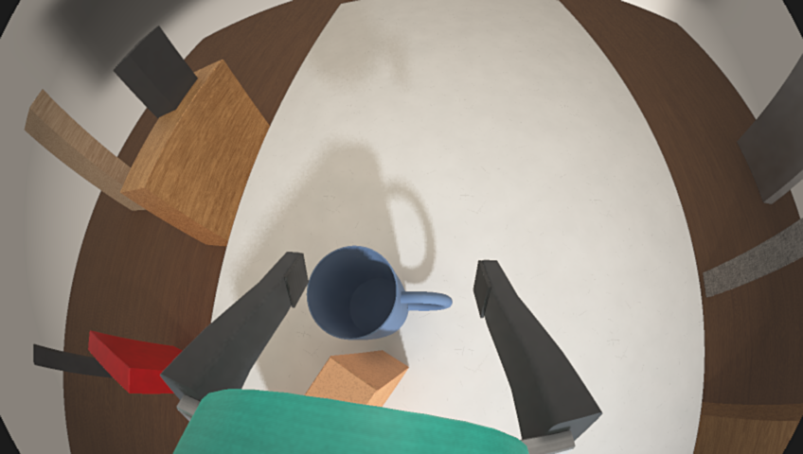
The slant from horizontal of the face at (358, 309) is 0°.
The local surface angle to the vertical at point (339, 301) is 3°.
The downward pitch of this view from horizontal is 65°.
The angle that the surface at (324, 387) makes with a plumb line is 90°.
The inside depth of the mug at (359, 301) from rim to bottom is 97 mm.
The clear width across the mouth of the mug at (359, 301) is 74 mm.
